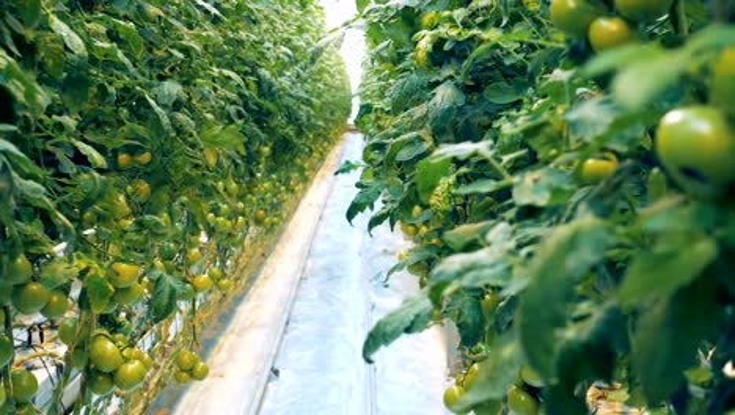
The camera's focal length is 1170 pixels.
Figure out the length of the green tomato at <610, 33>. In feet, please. 0.2
